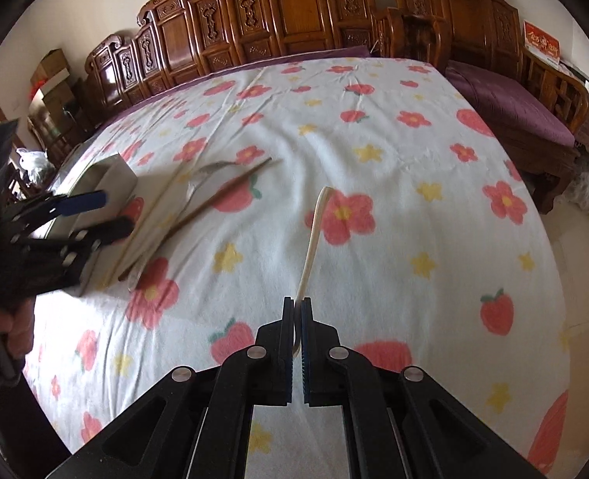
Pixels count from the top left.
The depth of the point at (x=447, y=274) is 14.4 centimetres.
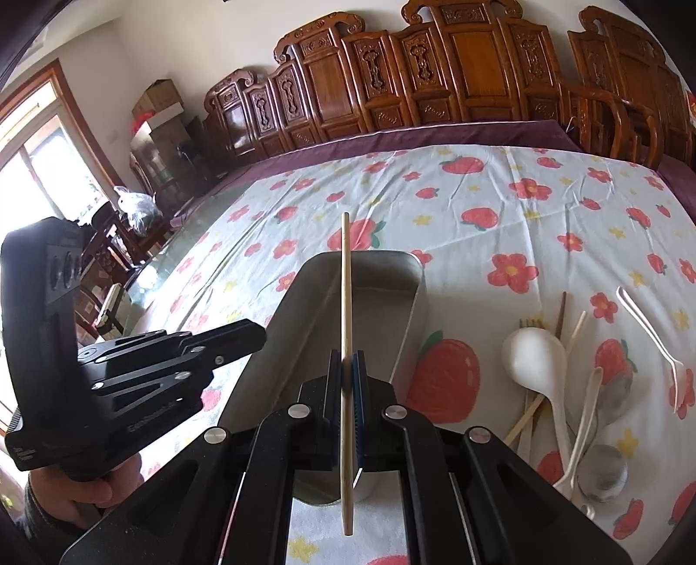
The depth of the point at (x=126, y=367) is 11.6 centimetres.
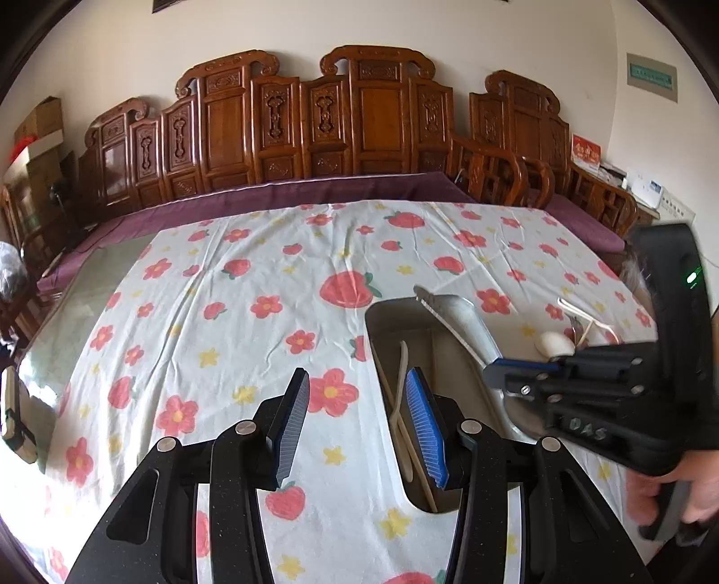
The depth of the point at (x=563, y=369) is 14.0 centimetres.
